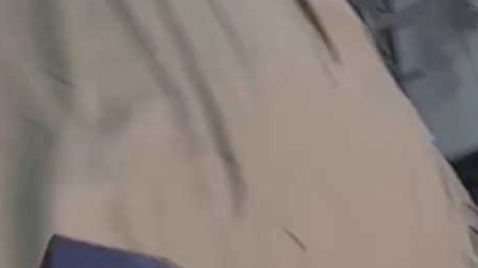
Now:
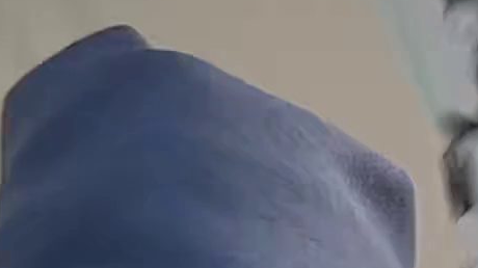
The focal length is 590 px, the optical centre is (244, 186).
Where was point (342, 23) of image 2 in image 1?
out of view
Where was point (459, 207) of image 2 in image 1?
out of view
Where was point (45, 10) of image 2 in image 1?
out of view
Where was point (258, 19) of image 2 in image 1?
out of view
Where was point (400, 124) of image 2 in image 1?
out of view
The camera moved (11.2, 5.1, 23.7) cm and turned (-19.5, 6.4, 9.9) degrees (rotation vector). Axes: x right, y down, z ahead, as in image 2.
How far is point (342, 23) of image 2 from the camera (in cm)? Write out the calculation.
Same point in image 1: out of view, so can't triangulate
Estimated depth ≈ 66.5 cm
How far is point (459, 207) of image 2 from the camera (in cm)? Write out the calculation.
Same point in image 1: out of view, so can't triangulate
Estimated depth ≈ 83.5 cm
